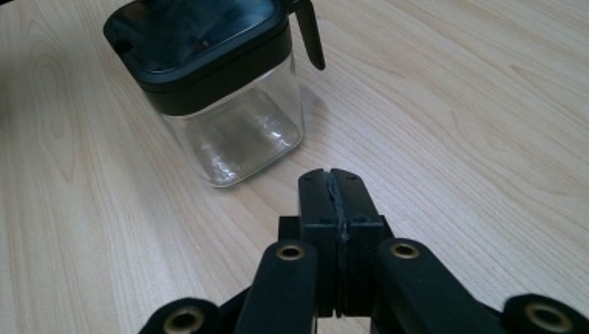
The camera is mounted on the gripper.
- the jar at x=221, y=88 distance to camera: 15 cm
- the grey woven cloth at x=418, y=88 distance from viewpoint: not in this picture
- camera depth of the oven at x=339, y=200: not found
